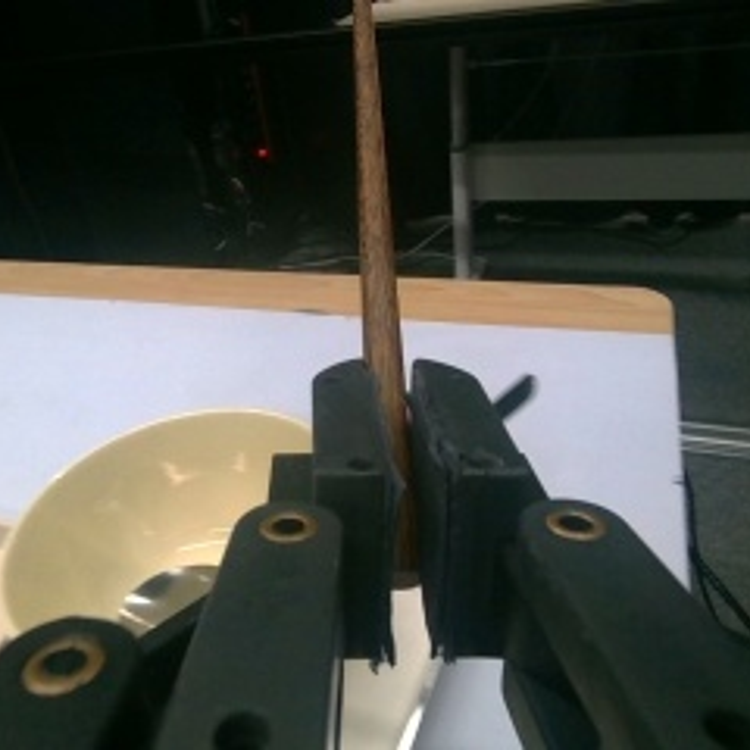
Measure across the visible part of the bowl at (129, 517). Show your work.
Real size ≈ 5.8 cm
Opposite edges: (115, 442), (181, 566)
Size in the image = √((181 - 115)² + (566 - 442)²) = 140 px
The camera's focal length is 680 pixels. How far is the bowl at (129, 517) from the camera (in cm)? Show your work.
Depth = focal length × real size / size in the image = 680 × 5.8 / 140 = 28.2 cm
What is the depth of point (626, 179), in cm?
159.1
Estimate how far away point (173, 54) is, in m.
1.200
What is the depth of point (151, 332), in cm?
48.3
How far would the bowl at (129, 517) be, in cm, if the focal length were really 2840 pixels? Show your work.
Depth = focal length × real size / size in the image = 2840 × 5.8 / 140 = 117.7 cm
